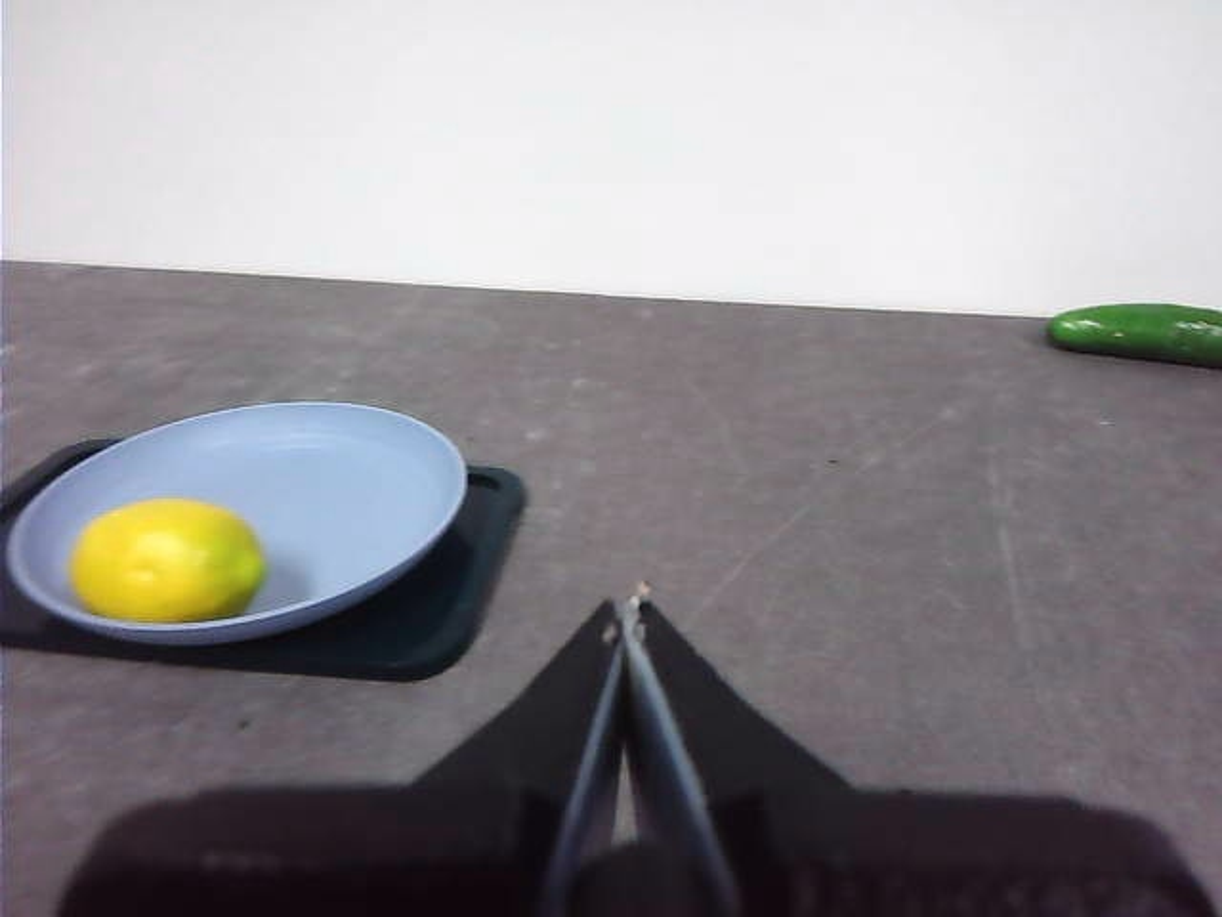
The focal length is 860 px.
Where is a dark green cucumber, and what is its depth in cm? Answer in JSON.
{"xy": [1138, 331], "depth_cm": 67.7}
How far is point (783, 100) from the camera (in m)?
0.71
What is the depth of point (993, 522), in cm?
47.7
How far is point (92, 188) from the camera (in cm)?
78.7
